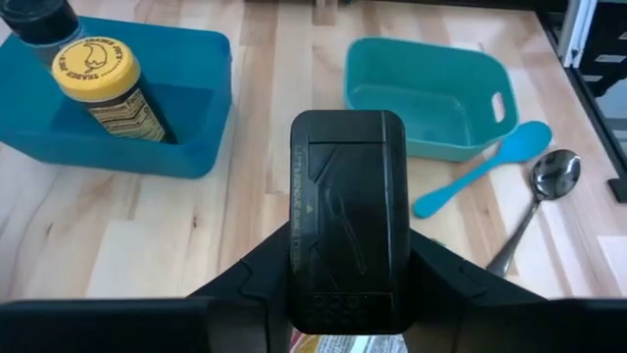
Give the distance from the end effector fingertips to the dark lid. 274 mm
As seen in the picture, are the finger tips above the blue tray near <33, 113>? no
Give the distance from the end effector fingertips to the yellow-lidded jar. 195 mm
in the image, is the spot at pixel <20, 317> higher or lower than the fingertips lower
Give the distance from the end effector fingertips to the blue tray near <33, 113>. 332 mm
